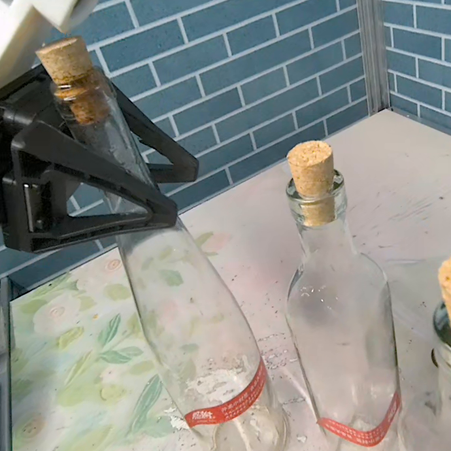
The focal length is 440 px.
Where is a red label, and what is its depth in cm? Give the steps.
Pixel: (230, 406)
Edge pixels: (197, 425), (266, 377)
Size in pixels = sqrt((266 - 197)^2 + (425 - 377)^2) = 84 px
Real size: about 6.0 cm
Depth = focal length * real size / size in pixels = 440 * 6.0 / 84 = 31.4 cm
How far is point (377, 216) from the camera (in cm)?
62.8
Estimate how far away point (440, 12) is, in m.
0.70
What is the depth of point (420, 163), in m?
0.70
